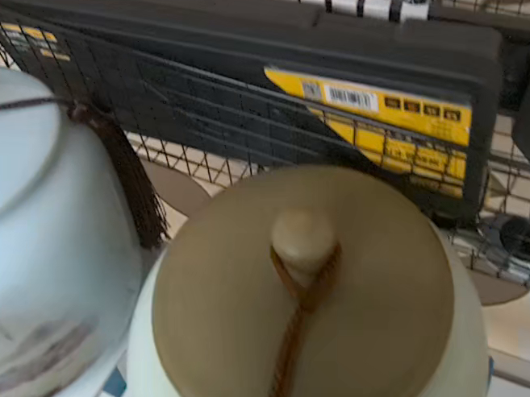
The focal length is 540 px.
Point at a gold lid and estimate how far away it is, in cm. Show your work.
Pixel: (374, 345)
Opposite edges: (152, 307), (452, 307)
Span in the image = 452 - 152 = 300 px
Real span ≈ 9.7 cm
Depth = focal length · real span / span in the image = 540 · 9.7 / 300 = 17.5 cm
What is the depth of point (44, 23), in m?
0.25
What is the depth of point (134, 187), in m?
0.26
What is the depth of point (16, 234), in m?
0.20
